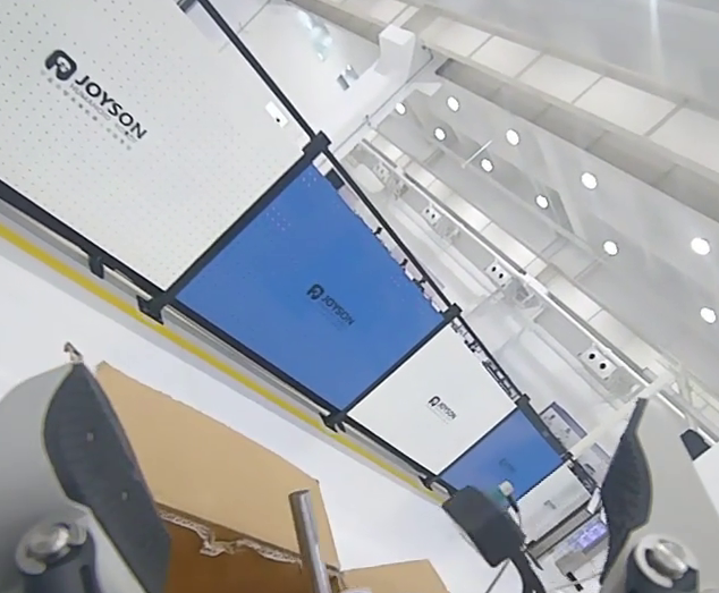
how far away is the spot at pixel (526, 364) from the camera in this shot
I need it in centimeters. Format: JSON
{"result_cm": 821.4}
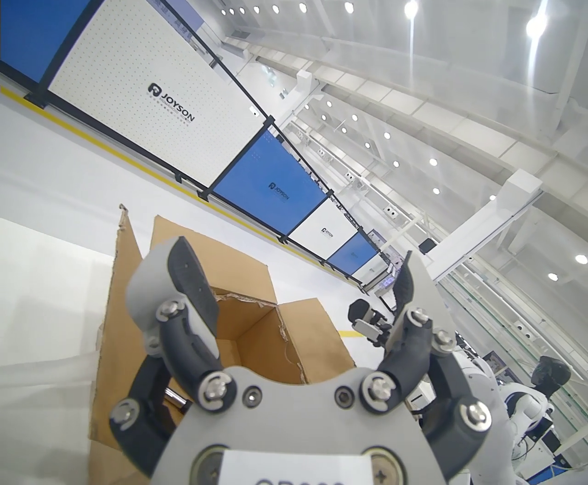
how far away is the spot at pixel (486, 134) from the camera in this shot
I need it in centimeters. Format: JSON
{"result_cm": 622.0}
